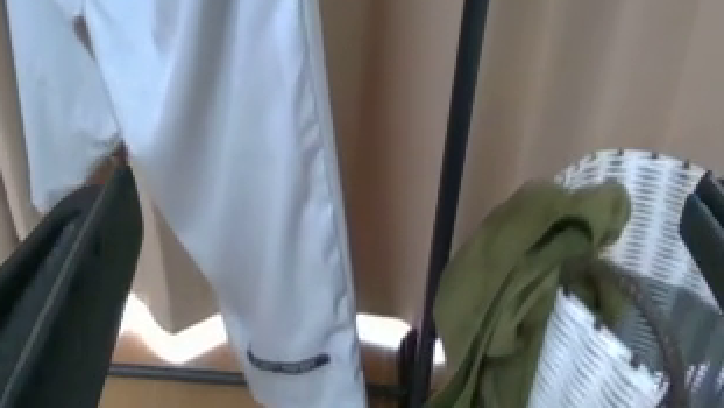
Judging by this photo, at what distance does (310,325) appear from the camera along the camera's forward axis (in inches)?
26.53

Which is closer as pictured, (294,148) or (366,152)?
(294,148)

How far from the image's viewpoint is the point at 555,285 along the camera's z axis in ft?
1.779

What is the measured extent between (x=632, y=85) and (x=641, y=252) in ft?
0.691

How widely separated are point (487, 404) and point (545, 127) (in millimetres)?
415

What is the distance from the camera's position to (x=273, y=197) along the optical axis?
0.610m

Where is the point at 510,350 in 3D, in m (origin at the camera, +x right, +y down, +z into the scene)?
(0.113, 0.111, 0.569)

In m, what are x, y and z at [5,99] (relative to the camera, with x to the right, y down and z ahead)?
(-0.393, -0.115, 0.833)

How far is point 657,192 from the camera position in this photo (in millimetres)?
776

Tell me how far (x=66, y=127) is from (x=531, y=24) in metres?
0.541

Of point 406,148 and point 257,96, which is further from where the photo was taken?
point 406,148

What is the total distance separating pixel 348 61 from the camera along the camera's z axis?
2.837 ft

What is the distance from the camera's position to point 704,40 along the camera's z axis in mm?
852

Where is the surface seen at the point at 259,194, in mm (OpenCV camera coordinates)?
(-83, -7, 616)

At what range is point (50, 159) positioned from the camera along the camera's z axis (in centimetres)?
89.4

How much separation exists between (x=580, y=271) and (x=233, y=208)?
279mm

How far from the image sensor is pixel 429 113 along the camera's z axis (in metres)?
0.900

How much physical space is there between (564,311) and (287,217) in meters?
0.229

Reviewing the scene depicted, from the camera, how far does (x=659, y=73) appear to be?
88.0 centimetres

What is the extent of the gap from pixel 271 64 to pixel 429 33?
1.111 ft

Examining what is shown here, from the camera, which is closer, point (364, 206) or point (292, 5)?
point (292, 5)
